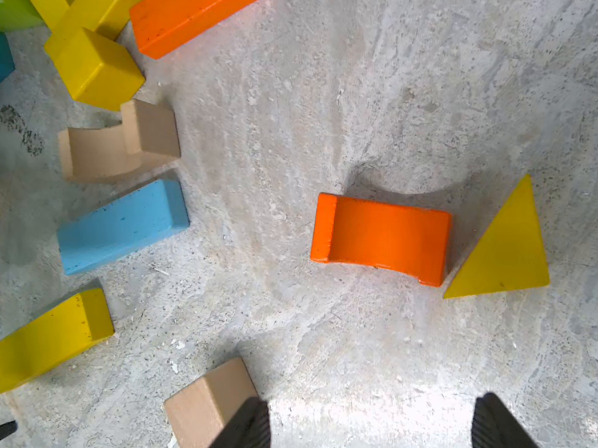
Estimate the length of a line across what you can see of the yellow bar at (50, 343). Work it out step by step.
Physical size ≈ 3.1 cm
Edge pixels: (36, 318), (61, 363)
Apparent size = √((61 − 36)² + (363 − 318)²) = 51 px
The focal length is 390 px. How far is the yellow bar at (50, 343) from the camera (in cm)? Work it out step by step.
Depth = focal length × physical size / apparent size = 390 × 3.1 / 51 = 23.7 cm
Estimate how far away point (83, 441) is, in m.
0.241
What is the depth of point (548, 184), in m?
0.176
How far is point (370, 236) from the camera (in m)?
0.175
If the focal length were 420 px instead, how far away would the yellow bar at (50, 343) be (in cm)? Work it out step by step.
Depth = focal length × physical size / apparent size = 420 × 3.1 / 51 = 25.5 cm
